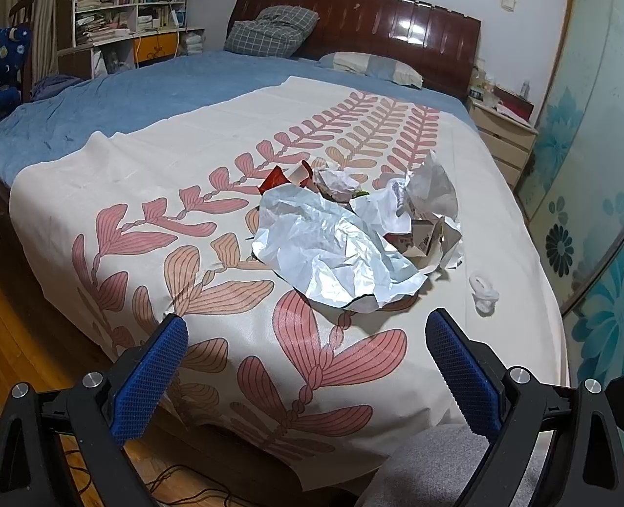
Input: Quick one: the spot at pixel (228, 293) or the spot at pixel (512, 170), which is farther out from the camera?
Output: the spot at pixel (512, 170)
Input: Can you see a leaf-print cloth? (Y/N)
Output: Y
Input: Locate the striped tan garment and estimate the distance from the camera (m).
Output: not found
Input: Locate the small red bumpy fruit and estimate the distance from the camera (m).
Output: not found
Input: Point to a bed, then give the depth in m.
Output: (119, 117), 0.64 meters
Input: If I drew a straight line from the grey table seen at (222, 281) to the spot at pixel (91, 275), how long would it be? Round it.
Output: grey table not found
